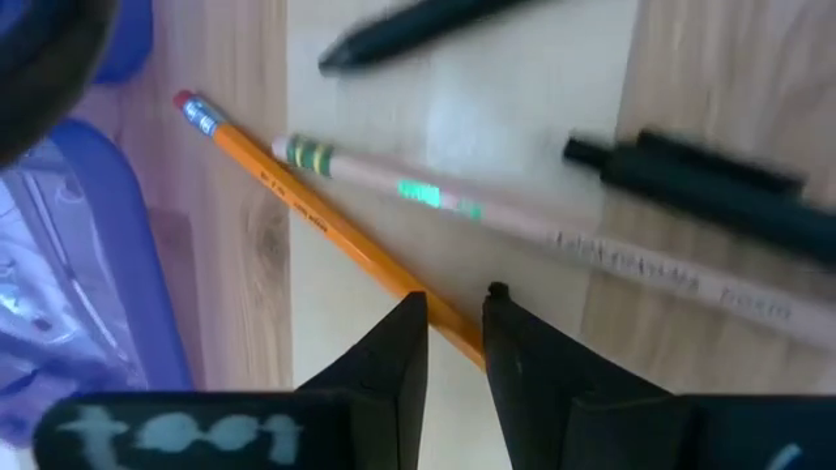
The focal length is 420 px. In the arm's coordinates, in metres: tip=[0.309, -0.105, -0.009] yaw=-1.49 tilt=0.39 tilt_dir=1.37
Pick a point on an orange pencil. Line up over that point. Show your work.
Orange pencil: at (453, 325)
Going straight down, the gripper lands at: (459, 312)
Error right in the picture ≈ 0.000 m
Error up in the picture ≈ -0.003 m
Picture right, in the arm's axes = (cos(yaw), sin(yaw)) = (cos(-1.49), sin(-1.49)) = (0.081, -0.997)
Picture up, in the arm's axes = (-sin(yaw), cos(yaw)) = (0.997, 0.081)
Move = error right × picture right + error up × picture up = 0.000 × (0.081, -0.997) + (-0.003) × (0.997, 0.081) = (-0.003, 0.000) m
Target = tip + move = (0.309, -0.105) + (-0.003, 0.000) = (0.306, -0.105) m
Distance to move = √((-0.003)² + 0.000²) = 0.003 m
Lined up to begin with (within 0.02 m)? 0.003 < 0.02, so yes
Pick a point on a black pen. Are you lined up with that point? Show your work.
Black pen: at (408, 28)
Going straight down, the gripper lands at: (459, 312)
Error right in the picture ≈ -0.010 m
Error up in the picture ≈ 0.067 m
Picture right, in the arm's axes = (cos(yaw), sin(yaw)) = (cos(-1.49), sin(-1.49)) = (0.081, -0.997)
Picture up, in the arm's axes = (-sin(yaw), cos(yaw)) = (0.997, 0.081)
Move = error right × picture right + error up × picture up = -0.010 × (0.081, -0.997) + 0.067 × (0.997, 0.081) = (0.066, 0.015) m
Target = tip + move = (0.309, -0.105) + (0.066, 0.015) = (0.375, -0.090) m
Distance to move = √(0.066² + 0.015²) = 0.068 m
Lined up (within 0.02 m)? 0.068 ≥ 0.02, so no
